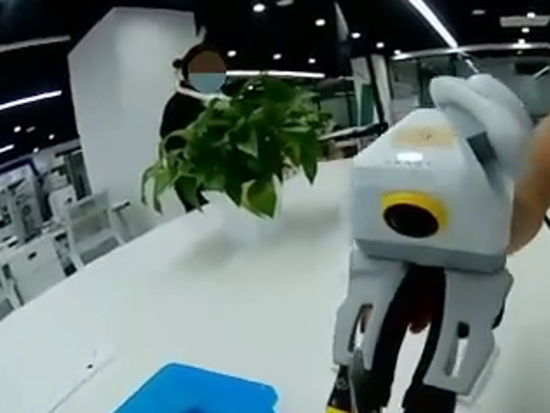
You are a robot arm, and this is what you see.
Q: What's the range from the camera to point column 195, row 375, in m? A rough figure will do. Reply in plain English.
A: The distance between the lens and point column 195, row 375 is 0.3 metres.
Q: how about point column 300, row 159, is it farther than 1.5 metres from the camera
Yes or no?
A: No
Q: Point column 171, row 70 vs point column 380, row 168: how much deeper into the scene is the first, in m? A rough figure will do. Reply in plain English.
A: The distance from the camera to point column 171, row 70 minus the distance to point column 380, row 168 comes out to 3.3 metres.
